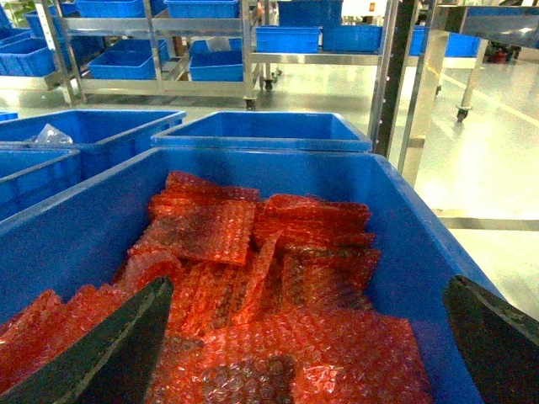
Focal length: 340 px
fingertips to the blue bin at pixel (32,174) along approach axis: 298 millimeters
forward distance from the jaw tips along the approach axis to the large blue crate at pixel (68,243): 174 millimeters
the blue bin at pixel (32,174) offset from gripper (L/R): 313 millimeters to the left
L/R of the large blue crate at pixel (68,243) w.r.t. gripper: Left
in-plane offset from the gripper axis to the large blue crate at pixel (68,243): 203 millimeters to the left and 114 millimeters down
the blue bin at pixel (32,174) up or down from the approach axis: Down
